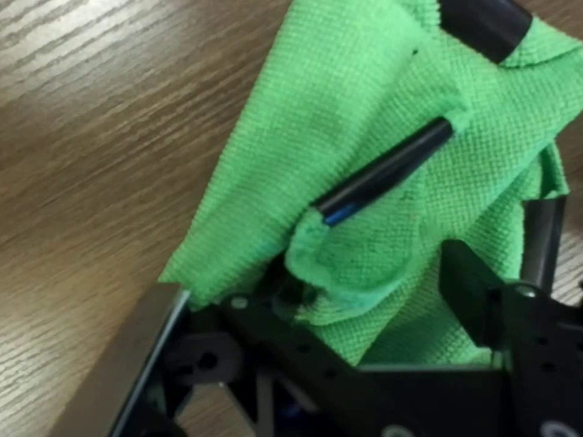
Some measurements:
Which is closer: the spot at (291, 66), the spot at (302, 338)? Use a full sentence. The spot at (291, 66) and the spot at (302, 338) differ in depth, and the closer of them is the spot at (302, 338).
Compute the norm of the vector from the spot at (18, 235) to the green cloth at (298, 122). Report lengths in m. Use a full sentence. The distance from the spot at (18, 235) to the green cloth at (298, 122) is 0.103 metres.
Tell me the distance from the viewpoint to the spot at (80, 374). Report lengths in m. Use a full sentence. As far as I can tell, the spot at (80, 374) is 0.171 metres from the camera.
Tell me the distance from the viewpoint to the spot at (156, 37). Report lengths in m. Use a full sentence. The camera sees the spot at (156, 37) at a depth of 0.143 metres.
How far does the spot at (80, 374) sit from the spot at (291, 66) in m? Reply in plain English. Straight-line distance, the spot at (291, 66) to the spot at (80, 374): 0.137 metres.
